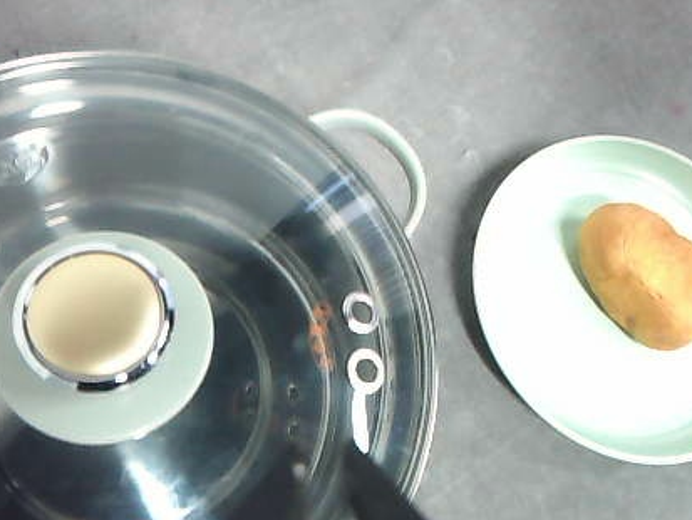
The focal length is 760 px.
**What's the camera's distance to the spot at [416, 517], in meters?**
0.098 meters

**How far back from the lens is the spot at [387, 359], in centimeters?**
29.4 centimeters

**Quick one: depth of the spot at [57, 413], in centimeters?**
24.0 centimeters

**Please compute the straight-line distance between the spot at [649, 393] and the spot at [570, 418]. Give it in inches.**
2.2 inches

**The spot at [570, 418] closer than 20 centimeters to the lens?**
no

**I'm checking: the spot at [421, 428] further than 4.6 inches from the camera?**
yes

